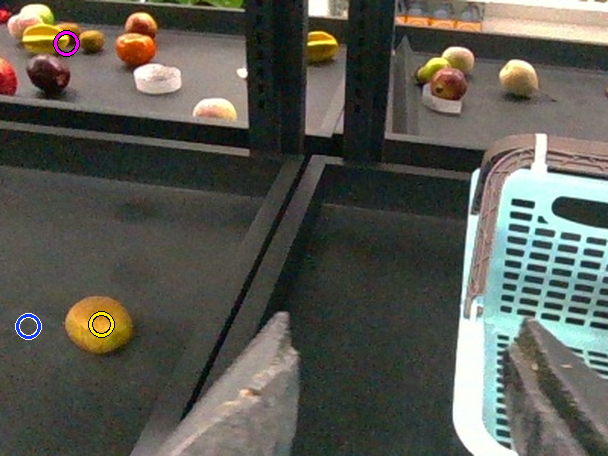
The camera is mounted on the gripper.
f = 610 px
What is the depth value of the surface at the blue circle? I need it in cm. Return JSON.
{"answer_cm": 73.7}
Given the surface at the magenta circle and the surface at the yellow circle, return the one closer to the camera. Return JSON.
{"answer": "surface at the yellow circle"}
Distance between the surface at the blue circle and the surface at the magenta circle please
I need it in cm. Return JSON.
{"answer_cm": 104.9}
